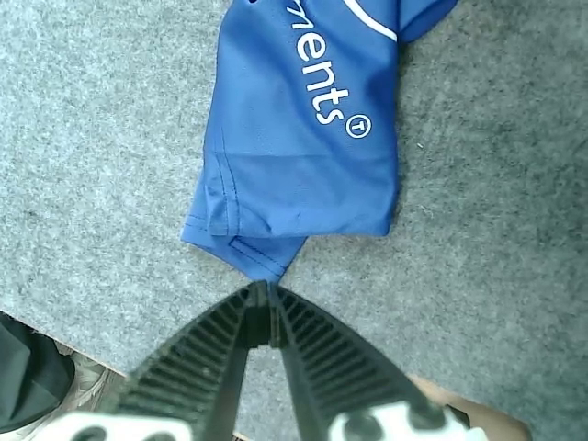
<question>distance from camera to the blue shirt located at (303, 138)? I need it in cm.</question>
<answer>approx. 22.5 centimetres</answer>
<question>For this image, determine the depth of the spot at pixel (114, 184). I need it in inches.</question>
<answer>approx. 10.9 inches</answer>
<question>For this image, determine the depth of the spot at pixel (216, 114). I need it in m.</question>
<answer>approx. 0.236 metres</answer>
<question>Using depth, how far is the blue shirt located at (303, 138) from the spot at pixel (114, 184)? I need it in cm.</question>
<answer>approx. 13.6 centimetres</answer>
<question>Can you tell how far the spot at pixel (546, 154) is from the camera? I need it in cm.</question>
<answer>approx. 22.8 centimetres</answer>
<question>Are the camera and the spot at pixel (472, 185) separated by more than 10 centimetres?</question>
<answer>yes</answer>
